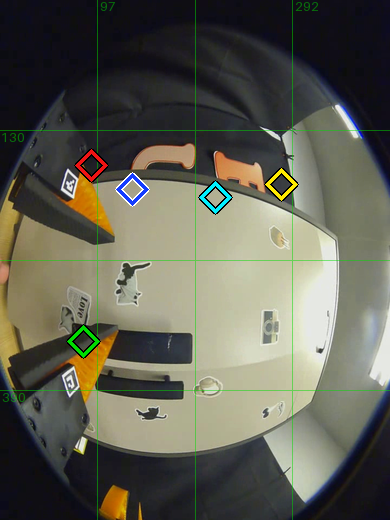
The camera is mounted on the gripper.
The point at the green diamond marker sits 8.0 cm from the camera.
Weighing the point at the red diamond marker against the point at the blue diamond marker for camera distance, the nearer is the point at the blue diamond marker.
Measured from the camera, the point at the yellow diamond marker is 92.4 cm away.
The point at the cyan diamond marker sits 26.2 cm from the camera.
